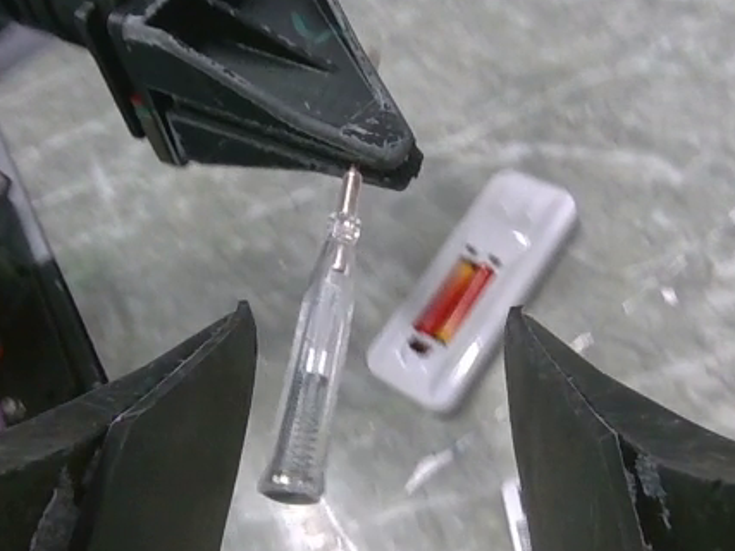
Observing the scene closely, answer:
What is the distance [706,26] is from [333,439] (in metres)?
0.32

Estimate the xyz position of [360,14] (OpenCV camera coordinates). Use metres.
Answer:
(-0.005, -0.191, 0.488)

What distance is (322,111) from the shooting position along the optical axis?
7.22 inches

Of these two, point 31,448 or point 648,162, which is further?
point 648,162

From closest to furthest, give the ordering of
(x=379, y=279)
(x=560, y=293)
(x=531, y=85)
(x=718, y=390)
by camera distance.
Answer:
(x=718, y=390)
(x=560, y=293)
(x=379, y=279)
(x=531, y=85)

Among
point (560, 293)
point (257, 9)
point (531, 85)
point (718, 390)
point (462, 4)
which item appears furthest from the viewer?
point (462, 4)

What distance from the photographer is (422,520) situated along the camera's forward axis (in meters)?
0.30

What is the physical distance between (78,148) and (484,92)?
0.30m

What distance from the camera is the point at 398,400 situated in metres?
0.33

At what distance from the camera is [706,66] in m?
0.37

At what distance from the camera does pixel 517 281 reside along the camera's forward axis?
325 millimetres

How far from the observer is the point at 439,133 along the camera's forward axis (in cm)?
40.9

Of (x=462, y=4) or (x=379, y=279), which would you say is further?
(x=462, y=4)

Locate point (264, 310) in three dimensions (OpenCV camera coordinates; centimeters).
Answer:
(-5.7, 1.9, 38.3)

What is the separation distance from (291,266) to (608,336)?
17.9 centimetres

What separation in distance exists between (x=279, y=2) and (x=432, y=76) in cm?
24.3

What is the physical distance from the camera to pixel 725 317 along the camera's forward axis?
11.89 inches

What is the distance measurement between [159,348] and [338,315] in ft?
0.88

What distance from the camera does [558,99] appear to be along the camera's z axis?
39.4cm

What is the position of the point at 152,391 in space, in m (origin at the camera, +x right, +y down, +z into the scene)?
(-0.031, 0.017, 0.100)

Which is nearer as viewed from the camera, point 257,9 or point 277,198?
point 257,9

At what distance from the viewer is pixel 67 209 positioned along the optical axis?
47.8 centimetres

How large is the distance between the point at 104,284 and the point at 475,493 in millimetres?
265
